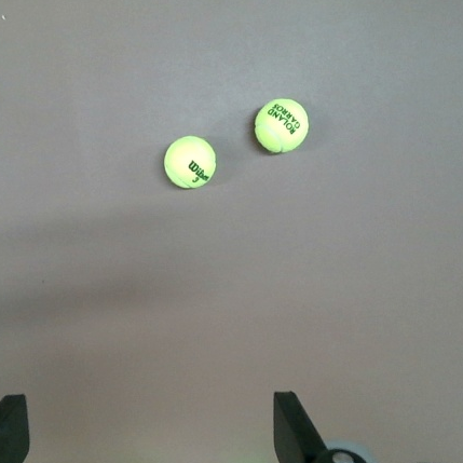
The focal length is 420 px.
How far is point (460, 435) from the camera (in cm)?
69.2
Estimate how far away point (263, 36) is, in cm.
55.1
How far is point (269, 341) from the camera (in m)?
0.65
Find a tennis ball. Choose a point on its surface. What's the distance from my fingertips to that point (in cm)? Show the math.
Where the fingertips would meet: pixel (150, 399), depth ≈ 16.4 cm
Tennis ball: pixel (282, 117), depth ≈ 51.7 cm
Forward = object depth - fingertip depth = 51.7 - 16.4 = 35.3 cm
Right of the fingertips ≈ 14.0 cm
Down from the fingertips ≈ -22.2 cm
Total distance = √(forward² + right² + down²) = √(35.3² + 14.0² + (-22.2)²) = 44.0 cm
